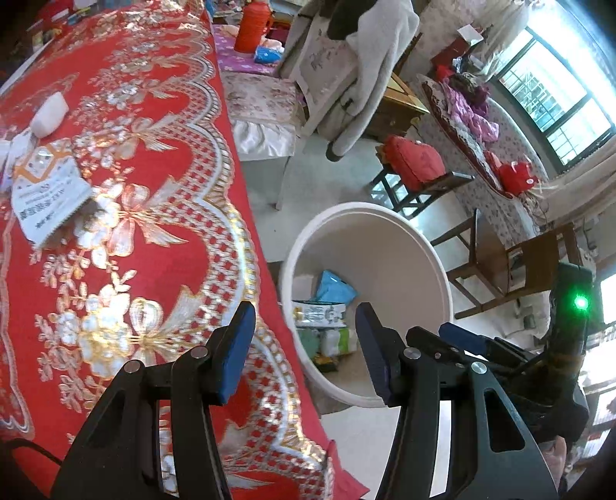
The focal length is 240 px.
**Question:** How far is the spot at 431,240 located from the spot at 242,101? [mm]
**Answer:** Straight line: 1375mm.

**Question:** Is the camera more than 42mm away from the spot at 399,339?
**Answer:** Yes

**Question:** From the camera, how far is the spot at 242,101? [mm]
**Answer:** Roughly 638mm.

